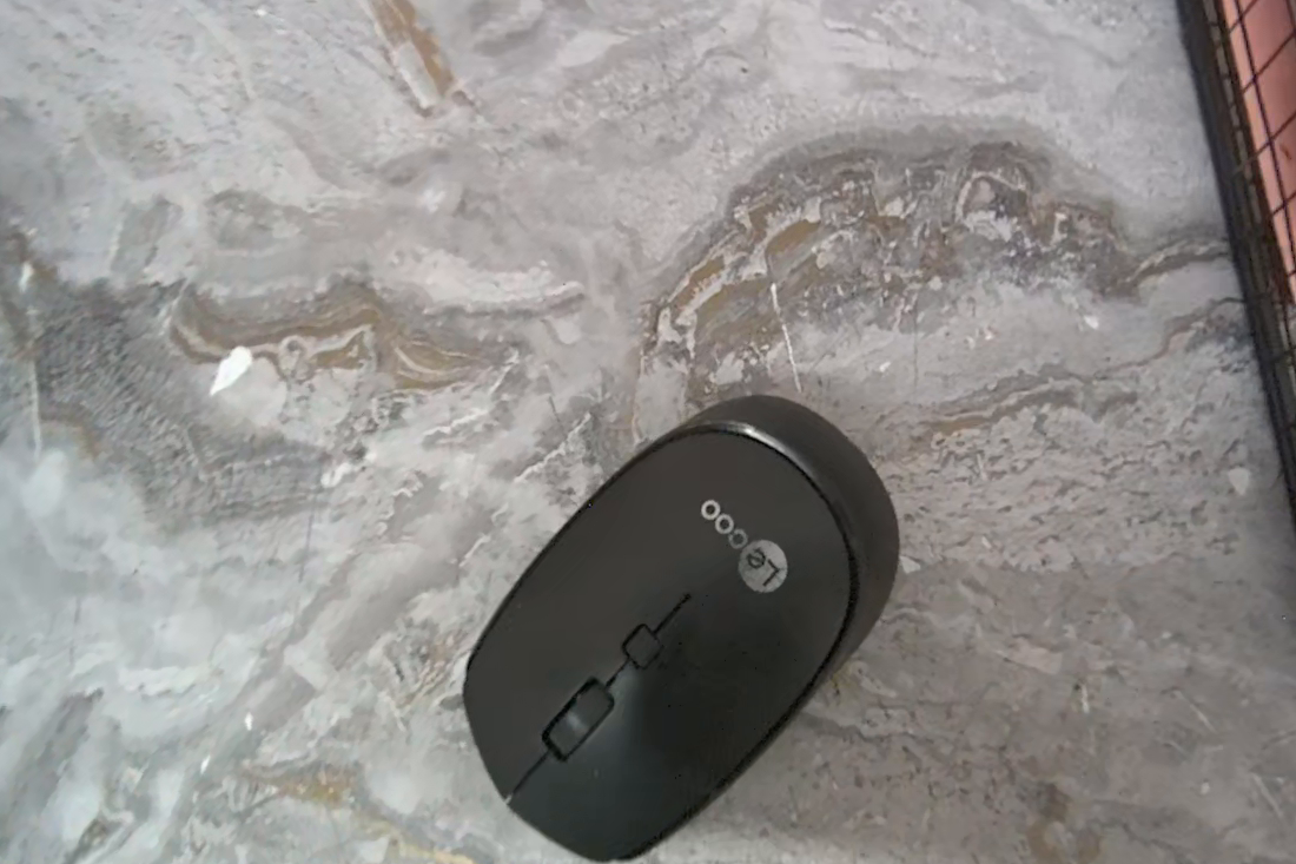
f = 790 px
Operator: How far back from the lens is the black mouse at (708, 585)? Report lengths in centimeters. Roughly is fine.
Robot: Its depth is about 15 cm.
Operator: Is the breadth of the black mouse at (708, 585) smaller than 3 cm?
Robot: no
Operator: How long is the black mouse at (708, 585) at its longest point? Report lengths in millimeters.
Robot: It's about 96 mm long.
